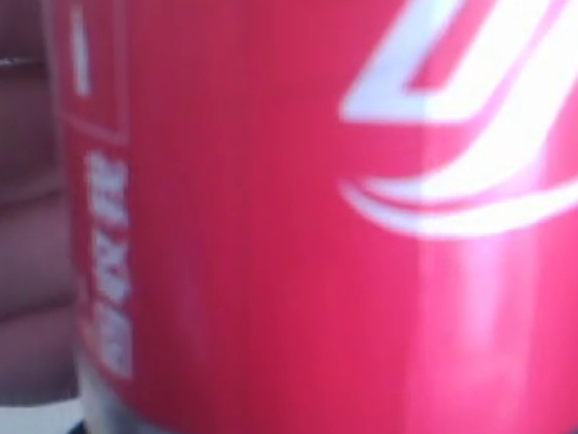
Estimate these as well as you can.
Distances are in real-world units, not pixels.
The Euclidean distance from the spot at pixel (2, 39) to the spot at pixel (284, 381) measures 7.1cm.
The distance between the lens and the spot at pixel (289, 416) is 6.8cm.
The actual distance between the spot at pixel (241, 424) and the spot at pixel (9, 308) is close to 6.7cm.
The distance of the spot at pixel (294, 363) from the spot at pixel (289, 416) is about 0.5cm.
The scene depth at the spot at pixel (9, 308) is 12.6cm.
